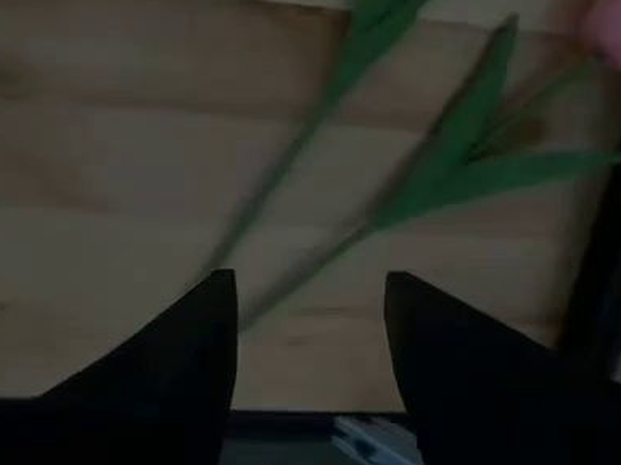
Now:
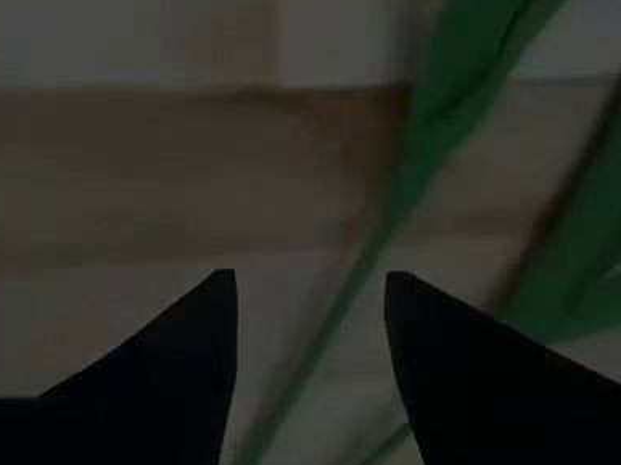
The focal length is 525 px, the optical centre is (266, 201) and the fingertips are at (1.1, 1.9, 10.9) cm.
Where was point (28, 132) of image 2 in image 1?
[87, 2]
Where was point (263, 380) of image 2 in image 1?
[230, 212]
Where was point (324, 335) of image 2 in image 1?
[270, 187]
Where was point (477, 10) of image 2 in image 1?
out of view
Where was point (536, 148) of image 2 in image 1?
[433, 72]
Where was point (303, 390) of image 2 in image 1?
[252, 227]
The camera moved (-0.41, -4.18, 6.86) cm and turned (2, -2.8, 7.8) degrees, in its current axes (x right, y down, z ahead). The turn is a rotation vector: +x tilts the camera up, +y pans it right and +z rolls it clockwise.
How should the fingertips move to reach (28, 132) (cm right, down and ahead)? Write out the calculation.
In image 1: (87, 2)
Lens distortion: small
With the camera's turn undone = (87, 2) rotated by (-2, 2.8, -7.8) degrees = (94, 49)
Parallax in y = 49 - 132 = -83 px
Pixels from centre = 49 - 201 = -152 px
Depth = (focal length * move down - pixels from centre * move ahead) / parallax = (525 * (-4.18) - (-152) * 6.86) / (-83) = (-2194.5 - (-1042.72)) / (-83) = -1151.78 / (-83) = 13.9 cm
Right of the camera = (x - centre x) * depth / focal length = (28 - 266) * 13.9 / 525 = -6.3 cm
Down from the camera = (y - centre y) * depth / focal length = (132 - 201) * 13.9 / 525 = -1.8 cm
Offset = (right, down, depth) - fingertips = (-6.3, -1.8, 13.9) - (1.1, 1.9, 10.9) = (-7.4, -3.7, 3.0) cm
Would the fingertips close on that exact spot? no
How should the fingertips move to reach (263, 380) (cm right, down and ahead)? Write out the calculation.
In image 1: (230, 212)
Lens distortion: small
With the camera's turn undone = (230, 212) rotated by (-2, 2.8, -7.8) degrees = (259, 233)
Parallax in y = 233 - 380 = -147 px
Pixels from centre = 233 - 201 = 32 px
Depth = (focal length * move down - pixels from centre * move ahead) / parallax = (525 * (-4.18) - 32 * 6.86) / (-147) = (-2194.5 - 219.52) / (-147) = -2414.02 / (-147) = 16.4 cm
Right of the camera = (x - centre x) * depth / focal length = (263 - 266) * 16.4 / 525 = -0.1 cm
Down from the camera = (y - centre y) * depth / focal length = (380 - 201) * 16.4 / 525 = 5.6 cm
Offset = (right, down, depth) - fingertips = (-0.1, 5.6, 16.4) - (1.1, 1.9, 10.9) = (-1.2, 3.7, 5.5) cm
Would the fingertips close on that exact spot? no
